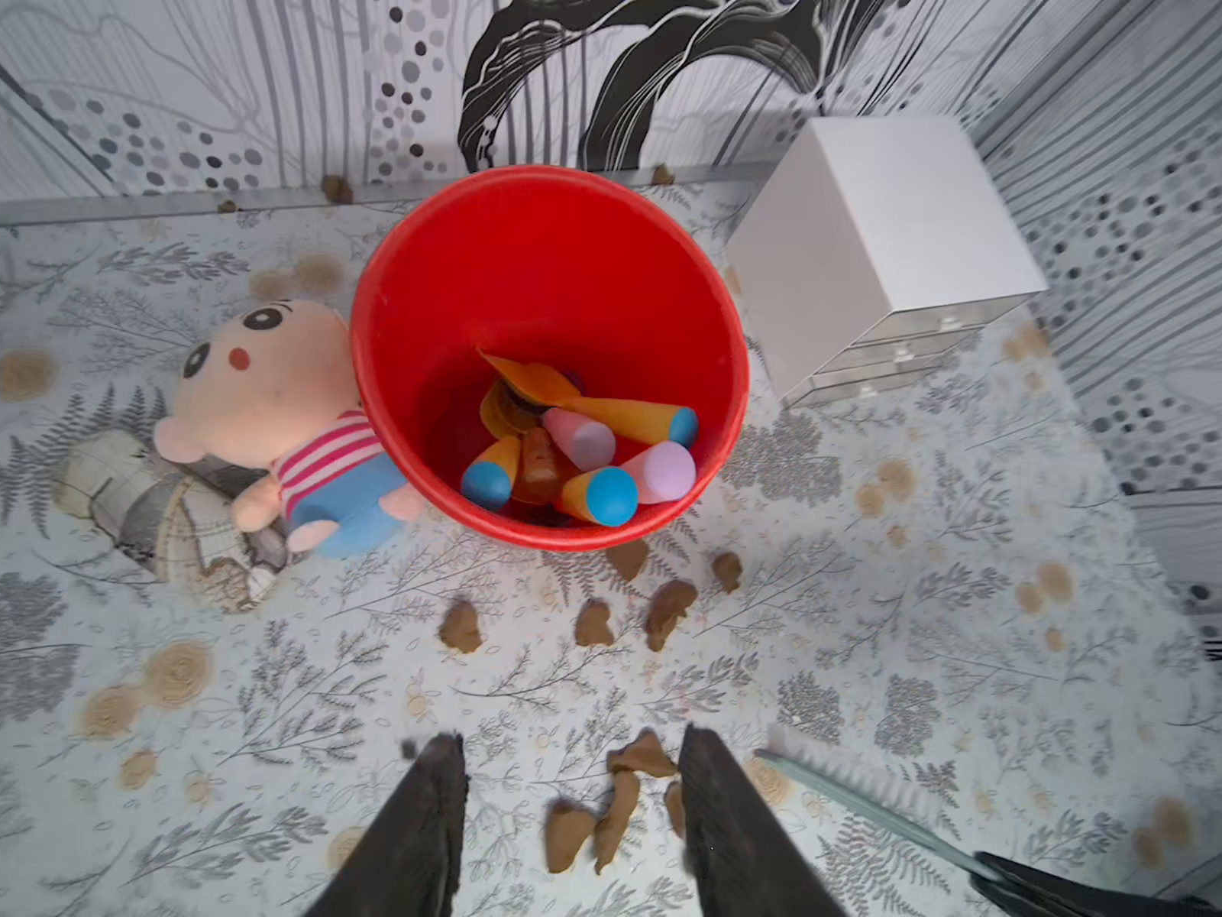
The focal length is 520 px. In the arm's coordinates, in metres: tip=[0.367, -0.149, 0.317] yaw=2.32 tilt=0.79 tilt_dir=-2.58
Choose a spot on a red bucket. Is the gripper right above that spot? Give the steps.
Red bucket: at (534, 265)
Where the gripper would land: (491, 664)
Error right in the picture ≈ 0.015 m
Error up in the picture ≈ 0.238 m
Picture right, in the arm's axes = (cos(yaw), sin(yaw)) = (cos(2.32), sin(2.32)) = (-0.681, 0.732)
Picture up, in the arm's axes = (-sin(yaw), cos(yaw)) = (-0.732, -0.681)
Move = error right × picture right + error up × picture up = 0.015 × (-0.681, 0.732) + 0.238 × (-0.732, -0.681) = (-0.184, -0.151) m
Goal = tip + move = (0.367, -0.149) + (-0.184, -0.151) = (0.183, -0.300) m
Length of the move = √((-0.184)² + (-0.151)²) = 0.238 m
Lined up (within 0.02 m)? 0.238 ≥ 0.02, so no
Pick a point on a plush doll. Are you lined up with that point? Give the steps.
Plush doll: at (269, 412)
Where the gripper would land: (491, 664)
Error right in the picture ≈ -0.142 m
Error up in the picture ≈ 0.142 m
Picture right, in the arm's axes = (cos(yaw), sin(yaw)) = (cos(2.32), sin(2.32)) = (-0.681, 0.732)
Picture up, in the arm's axes = (-sin(yaw), cos(yaw)) = (-0.732, -0.681)
Move = error right × picture right + error up × picture up = -0.142 × (-0.681, 0.732) + 0.142 × (-0.732, -0.681) = (-0.007, -0.201) m
Goal = tip + move = (0.367, -0.149) + (-0.007, -0.201) = (0.360, -0.350) m
Length of the move = √((-0.007)² + (-0.201)²) = 0.201 m
Lined up (within 0.02 m)? 0.201 ≥ 0.02, so no
